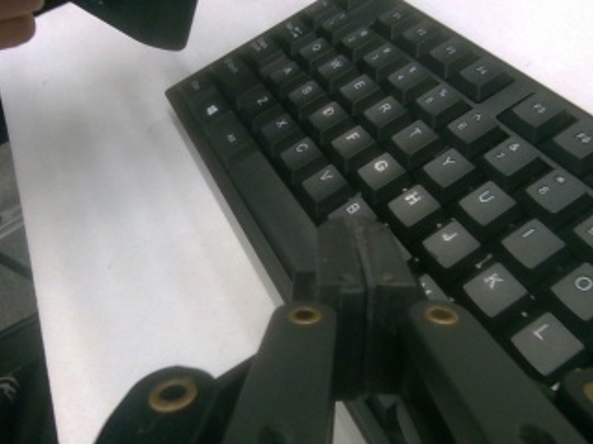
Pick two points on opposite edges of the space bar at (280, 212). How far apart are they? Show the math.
Real size ≈ 1.6 cm
Endpoints: (260, 225), (296, 203)
Apparent size = sqrt((296 - 260)^2 + (225 - 203)^2) = 42 px
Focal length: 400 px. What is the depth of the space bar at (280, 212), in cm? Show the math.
Distance = focal length * real size / apparent size = 400 * 1.6 / 42 = 15.2 cm
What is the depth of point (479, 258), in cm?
12.5
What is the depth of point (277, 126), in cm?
17.3
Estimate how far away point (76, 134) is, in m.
0.231
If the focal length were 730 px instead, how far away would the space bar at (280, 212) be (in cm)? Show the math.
Distance = focal length * real size / apparent size = 730 * 1.6 / 42 = 27.8 cm
